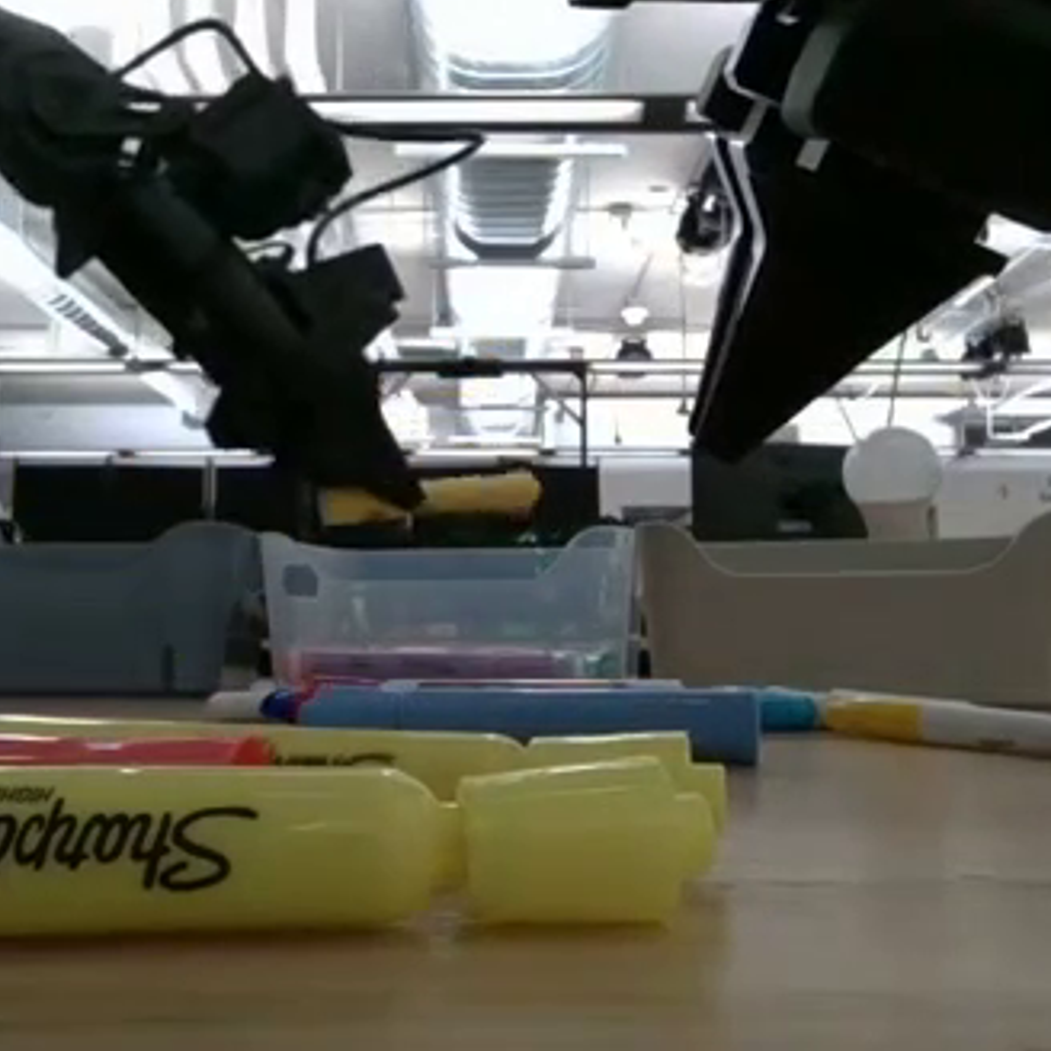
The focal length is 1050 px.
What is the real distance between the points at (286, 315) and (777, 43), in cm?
29.7
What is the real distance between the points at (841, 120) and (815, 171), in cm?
5.2
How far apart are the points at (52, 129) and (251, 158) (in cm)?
9.3
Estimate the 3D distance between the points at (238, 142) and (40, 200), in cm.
10.4
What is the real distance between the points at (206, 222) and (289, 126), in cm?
6.9
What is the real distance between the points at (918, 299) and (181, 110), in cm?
39.1
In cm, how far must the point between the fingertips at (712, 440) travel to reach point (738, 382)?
2.4
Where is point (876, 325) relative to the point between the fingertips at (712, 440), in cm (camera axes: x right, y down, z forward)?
2.9, -2.3, -3.5
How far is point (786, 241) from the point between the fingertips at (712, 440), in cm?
5.9
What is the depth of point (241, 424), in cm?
58.5
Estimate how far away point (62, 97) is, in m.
0.48
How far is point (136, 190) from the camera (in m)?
0.50
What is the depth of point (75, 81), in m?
0.48
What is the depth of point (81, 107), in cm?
48.0
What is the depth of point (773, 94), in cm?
25.3
